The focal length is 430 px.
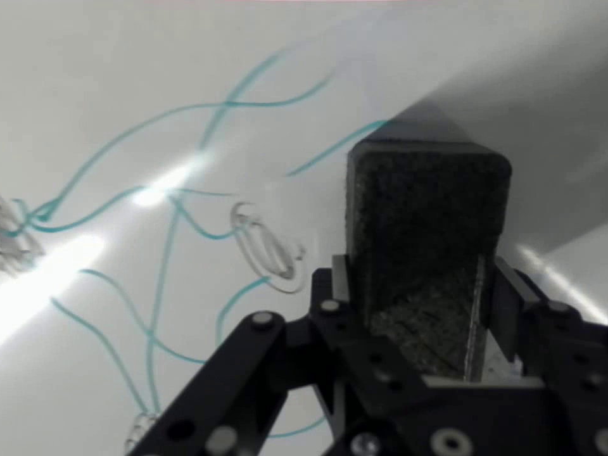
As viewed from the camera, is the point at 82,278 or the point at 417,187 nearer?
the point at 417,187

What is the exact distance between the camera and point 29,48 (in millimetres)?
152

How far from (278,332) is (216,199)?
7.2 cm

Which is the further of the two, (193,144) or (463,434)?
(193,144)

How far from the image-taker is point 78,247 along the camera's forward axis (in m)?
0.178

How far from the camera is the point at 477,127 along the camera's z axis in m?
0.154

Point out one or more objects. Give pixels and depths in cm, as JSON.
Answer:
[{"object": "teal drawing", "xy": [164, 265], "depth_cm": 17.9}]

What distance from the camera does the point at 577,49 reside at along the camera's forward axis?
0.143 meters

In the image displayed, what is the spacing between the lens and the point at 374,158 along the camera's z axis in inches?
5.19

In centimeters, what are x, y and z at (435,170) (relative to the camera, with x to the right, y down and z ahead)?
(4.1, -1.8, 13.1)

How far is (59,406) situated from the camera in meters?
0.206

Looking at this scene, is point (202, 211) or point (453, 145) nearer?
point (453, 145)

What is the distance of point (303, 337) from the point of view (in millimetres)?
120

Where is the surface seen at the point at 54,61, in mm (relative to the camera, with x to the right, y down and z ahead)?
(-85, -57, 153)

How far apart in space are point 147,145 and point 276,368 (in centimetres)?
9.6

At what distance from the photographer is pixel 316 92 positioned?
0.499 feet

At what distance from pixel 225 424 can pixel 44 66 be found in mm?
136

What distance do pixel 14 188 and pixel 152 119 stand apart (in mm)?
61
